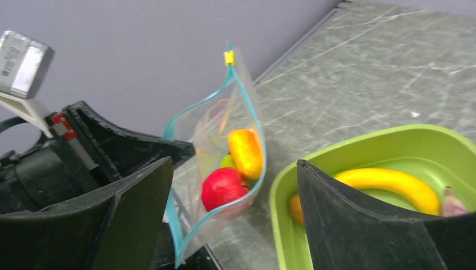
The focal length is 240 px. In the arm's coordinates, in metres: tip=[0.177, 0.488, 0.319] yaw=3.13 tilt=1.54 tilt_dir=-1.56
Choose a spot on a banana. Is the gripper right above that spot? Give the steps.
Banana: pixel (375, 178)
Where the gripper would land: (317, 259)
Offset right in the image ≈ 0.111 m
Offset up in the image ≈ 0.096 m
Image right, in the arm's axes = (cos(yaw), sin(yaw)) = (cos(3.13), sin(3.13)) = (-1.000, 0.012)
Image up, in the arm's axes = (-sin(yaw), cos(yaw)) = (-0.012, -1.000)
Move = offset right × image right + offset up × image up = 0.111 × (-1.000, 0.012) + 0.096 × (-0.012, -1.000) = (-0.112, -0.095) m
Goal = tip + move = (0.177, 0.488) + (-0.112, -0.095) = (0.065, 0.393) m
Length of the move = √((-0.112)² + (-0.095)²) = 0.147 m
Lined up (within 0.02 m)? 0.147 ≥ 0.02, so no
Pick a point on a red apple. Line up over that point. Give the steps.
Red apple: pixel (225, 188)
Where the gripper would land: (317, 259)
Offset right in the image ≈ -0.093 m
Offset up in the image ≈ 0.074 m
Image right, in the arm's axes = (cos(yaw), sin(yaw)) = (cos(3.13), sin(3.13)) = (-1.000, 0.012)
Image up, in the arm's axes = (-sin(yaw), cos(yaw)) = (-0.012, -1.000)
Move = offset right × image right + offset up × image up = -0.093 × (-1.000, 0.012) + 0.074 × (-0.012, -1.000) = (0.092, -0.075) m
Goal = tip + move = (0.177, 0.488) + (0.092, -0.075) = (0.269, 0.413) m
Length of the move = √(0.092² + (-0.075)²) = 0.119 m
Lined up before the move (within 0.02 m)? 0.119 ≥ 0.02, so no
